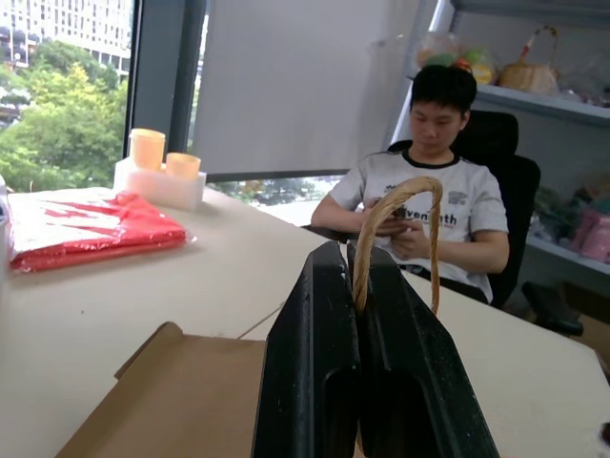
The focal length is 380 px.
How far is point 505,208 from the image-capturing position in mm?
1085

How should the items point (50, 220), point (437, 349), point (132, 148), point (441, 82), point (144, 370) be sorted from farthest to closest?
point (441, 82)
point (132, 148)
point (50, 220)
point (144, 370)
point (437, 349)

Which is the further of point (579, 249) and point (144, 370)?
point (579, 249)

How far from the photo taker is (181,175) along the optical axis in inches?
27.05

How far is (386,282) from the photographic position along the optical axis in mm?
71

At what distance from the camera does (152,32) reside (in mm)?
1016

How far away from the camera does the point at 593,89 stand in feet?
4.017

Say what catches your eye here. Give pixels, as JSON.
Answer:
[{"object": "person", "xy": [426, 200]}]

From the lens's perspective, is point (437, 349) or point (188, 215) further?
point (188, 215)

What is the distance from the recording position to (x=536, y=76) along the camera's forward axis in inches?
46.19

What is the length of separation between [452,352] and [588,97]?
153.5cm

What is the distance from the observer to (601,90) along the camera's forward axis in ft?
3.994

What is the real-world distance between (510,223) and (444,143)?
0.332 m

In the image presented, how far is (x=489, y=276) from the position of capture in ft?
3.660

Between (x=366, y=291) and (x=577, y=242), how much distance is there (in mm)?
1418

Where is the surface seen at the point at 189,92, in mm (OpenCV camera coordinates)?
(-310, -368, 1012)

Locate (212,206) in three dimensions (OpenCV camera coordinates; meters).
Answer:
(-0.188, -0.044, 0.772)

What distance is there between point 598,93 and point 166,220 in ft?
4.647
